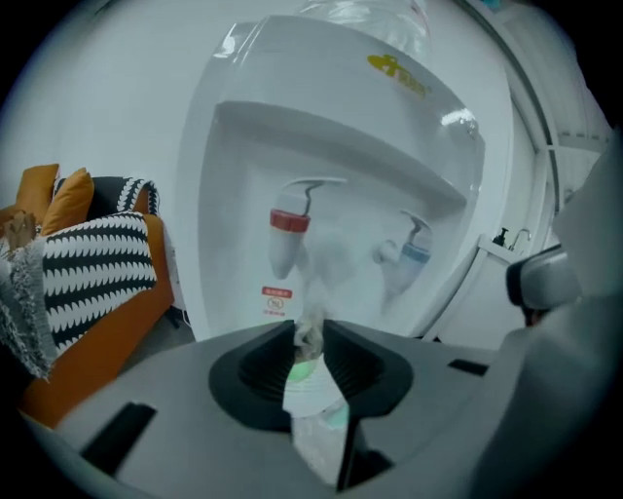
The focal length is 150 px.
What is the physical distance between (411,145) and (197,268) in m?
0.201

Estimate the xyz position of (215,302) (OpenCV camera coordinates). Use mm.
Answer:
(-98, 55, 130)

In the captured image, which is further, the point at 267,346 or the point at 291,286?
the point at 291,286

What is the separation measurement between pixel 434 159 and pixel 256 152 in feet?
0.484

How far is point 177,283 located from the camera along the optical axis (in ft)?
1.481

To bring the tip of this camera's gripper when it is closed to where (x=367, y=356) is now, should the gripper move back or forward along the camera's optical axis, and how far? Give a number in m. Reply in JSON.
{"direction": "back", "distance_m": 0.049}

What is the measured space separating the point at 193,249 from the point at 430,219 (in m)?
0.243

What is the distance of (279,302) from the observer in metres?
0.162

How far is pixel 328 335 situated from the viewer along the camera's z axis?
3.79 inches

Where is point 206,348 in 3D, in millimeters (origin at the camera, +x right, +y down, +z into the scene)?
(-53, 50, 57)

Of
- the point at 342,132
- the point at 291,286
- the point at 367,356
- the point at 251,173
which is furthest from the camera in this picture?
the point at 291,286

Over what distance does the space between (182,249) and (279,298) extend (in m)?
0.109

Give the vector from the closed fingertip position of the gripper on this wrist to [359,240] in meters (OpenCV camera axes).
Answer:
(0.042, -0.063, 0.036)

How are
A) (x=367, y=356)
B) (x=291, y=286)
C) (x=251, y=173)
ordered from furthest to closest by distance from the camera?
(x=291, y=286) → (x=251, y=173) → (x=367, y=356)

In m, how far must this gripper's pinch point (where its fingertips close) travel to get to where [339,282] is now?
0.059

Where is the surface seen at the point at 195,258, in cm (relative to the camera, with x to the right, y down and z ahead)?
(-9.8, 0.8, 10.5)

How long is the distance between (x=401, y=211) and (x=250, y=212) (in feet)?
0.483

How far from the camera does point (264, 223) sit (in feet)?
0.423

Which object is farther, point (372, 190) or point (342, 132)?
point (372, 190)

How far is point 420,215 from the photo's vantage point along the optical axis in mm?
140

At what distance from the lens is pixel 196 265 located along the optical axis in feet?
0.352

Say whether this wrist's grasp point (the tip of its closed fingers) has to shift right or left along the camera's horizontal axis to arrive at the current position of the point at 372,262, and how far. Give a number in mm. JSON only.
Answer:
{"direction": "right", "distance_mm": 60}

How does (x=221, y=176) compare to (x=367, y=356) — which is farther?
(x=221, y=176)

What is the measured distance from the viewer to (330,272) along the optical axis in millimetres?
156

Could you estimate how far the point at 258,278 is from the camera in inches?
5.86

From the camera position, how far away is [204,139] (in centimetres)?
7.8
